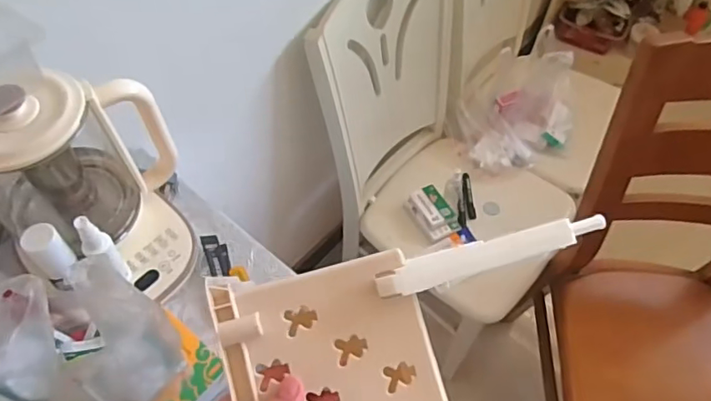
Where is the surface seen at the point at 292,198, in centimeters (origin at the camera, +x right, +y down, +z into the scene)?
(-14.7, -0.5, 125.1)

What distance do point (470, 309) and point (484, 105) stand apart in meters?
0.549

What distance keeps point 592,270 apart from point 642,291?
112 mm

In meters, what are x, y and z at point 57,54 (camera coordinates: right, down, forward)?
(-0.463, -0.226, 0.819)

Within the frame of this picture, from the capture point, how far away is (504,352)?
148.9 centimetres

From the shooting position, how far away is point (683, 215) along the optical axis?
107.1cm

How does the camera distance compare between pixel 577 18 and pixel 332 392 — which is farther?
pixel 577 18

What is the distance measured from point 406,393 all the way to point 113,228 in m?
0.440

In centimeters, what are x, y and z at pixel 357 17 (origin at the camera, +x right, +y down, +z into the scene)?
(0.3, -35.8, 105.0)

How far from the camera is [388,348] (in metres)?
0.338

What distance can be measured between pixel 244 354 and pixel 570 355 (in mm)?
963

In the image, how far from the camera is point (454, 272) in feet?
1.105

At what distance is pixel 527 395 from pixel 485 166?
0.621 meters

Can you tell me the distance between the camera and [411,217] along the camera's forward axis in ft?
4.249

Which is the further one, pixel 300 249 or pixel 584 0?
pixel 584 0

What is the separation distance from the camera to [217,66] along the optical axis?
102.4 cm

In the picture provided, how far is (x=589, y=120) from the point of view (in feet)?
4.645

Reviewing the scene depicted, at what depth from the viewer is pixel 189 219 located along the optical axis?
2.293 ft

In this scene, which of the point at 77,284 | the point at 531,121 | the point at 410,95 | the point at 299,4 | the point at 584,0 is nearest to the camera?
the point at 77,284

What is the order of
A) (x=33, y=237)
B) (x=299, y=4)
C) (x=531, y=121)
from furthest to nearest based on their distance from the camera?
1. (x=531, y=121)
2. (x=299, y=4)
3. (x=33, y=237)

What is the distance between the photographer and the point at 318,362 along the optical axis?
32.9 cm

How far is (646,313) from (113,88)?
114.7cm

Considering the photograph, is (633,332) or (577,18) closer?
(633,332)
